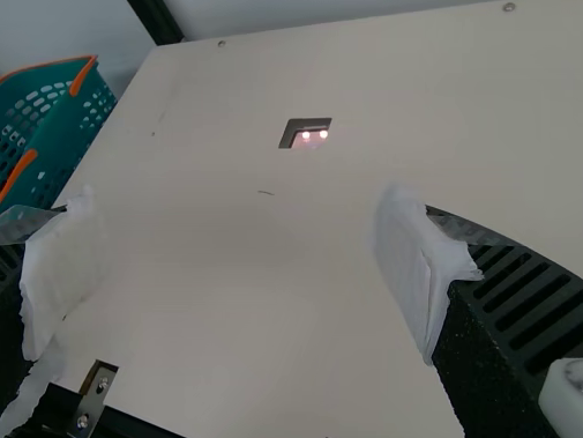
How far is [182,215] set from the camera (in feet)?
1.89

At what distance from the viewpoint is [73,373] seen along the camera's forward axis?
1.635 ft

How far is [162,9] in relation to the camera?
0.76 metres

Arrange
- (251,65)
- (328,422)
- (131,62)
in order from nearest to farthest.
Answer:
1. (328,422)
2. (251,65)
3. (131,62)

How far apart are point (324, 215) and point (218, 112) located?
0.26 meters

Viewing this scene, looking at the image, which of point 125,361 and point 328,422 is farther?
point 125,361

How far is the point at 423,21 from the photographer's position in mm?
619

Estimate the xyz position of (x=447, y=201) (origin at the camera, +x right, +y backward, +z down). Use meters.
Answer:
(0.157, -0.466, -0.018)

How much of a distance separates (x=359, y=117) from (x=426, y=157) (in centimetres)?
10.8

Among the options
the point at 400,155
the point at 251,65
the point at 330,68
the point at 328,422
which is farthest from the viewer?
the point at 251,65

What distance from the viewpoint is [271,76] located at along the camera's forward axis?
666mm

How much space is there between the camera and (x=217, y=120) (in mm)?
654

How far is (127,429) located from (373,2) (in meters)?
0.65

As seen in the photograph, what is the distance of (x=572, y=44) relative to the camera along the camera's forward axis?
0.52 m

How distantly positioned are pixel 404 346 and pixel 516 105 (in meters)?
0.29

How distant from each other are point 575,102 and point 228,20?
54.6 centimetres

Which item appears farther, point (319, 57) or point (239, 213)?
point (319, 57)

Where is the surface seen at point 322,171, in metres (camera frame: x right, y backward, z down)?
(0.036, -0.538, -0.056)

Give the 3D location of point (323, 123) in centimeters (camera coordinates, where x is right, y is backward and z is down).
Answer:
(4.1, -57.9, -12.2)

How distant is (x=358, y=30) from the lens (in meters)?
0.66

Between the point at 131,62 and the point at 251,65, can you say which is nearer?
the point at 251,65

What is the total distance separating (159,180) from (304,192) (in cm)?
22.2

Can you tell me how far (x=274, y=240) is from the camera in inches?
19.96
